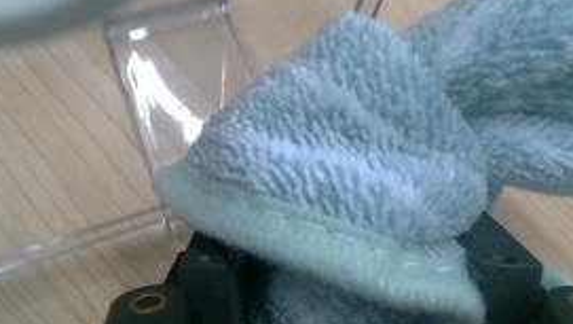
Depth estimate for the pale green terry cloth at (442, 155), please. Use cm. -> 7.8
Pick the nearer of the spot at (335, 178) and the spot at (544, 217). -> spot at (335, 178)
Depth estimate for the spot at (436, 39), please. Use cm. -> 8.4
